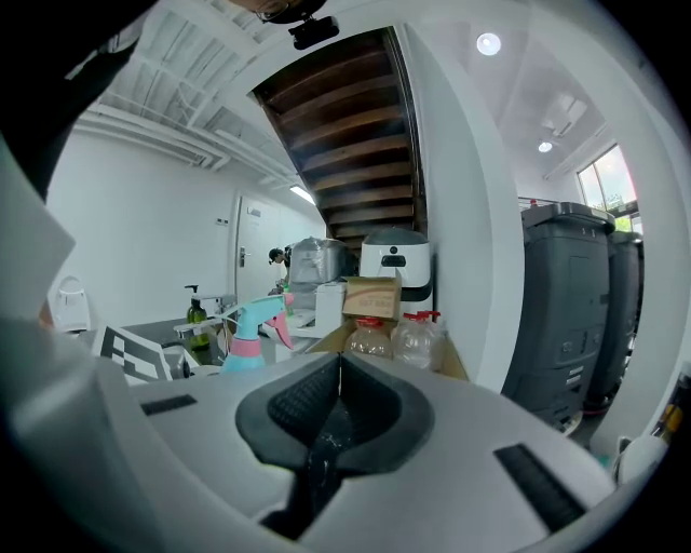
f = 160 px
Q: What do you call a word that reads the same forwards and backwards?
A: A palindrome
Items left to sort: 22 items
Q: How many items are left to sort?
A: There are 22 items left to sort.
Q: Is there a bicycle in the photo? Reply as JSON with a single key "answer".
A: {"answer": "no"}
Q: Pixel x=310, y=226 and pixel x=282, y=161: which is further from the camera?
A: pixel x=310, y=226
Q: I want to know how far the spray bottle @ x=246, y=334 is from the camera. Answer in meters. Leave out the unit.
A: 0.15
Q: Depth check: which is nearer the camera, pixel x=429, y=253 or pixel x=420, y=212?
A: pixel x=429, y=253
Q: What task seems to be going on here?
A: Possibly picking up or sorting bottles
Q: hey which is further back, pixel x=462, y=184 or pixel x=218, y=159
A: pixel x=218, y=159
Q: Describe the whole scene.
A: A wide fisheye view shows a white-walled room with the underside of a dark staircase overhead and dark gripper jaws in the foreground. Several bottles and boxes sit beyond the gripper, along with a white machine with a dark top. Large dark grey bins stand on the right near a window.
